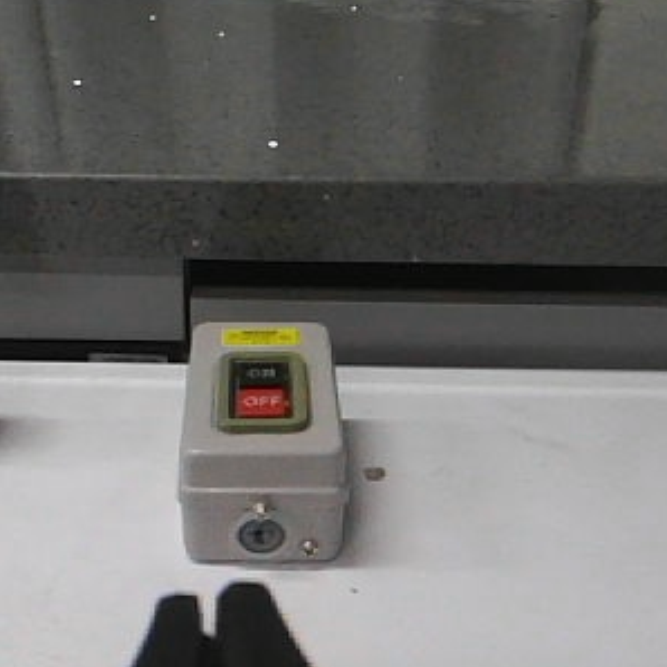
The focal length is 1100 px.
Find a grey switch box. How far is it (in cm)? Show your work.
Pixel: (262, 433)
Edges: (182, 443), (343, 443)
Size in the image = 343 − 182 = 161 px
Actual size ≈ 5.5 cm
Depth = focal length × actual size / size in the image = 1100 × 5.5 / 161 = 37.6 cm
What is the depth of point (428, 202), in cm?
47.5
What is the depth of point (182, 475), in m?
0.381
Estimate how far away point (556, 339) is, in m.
0.518
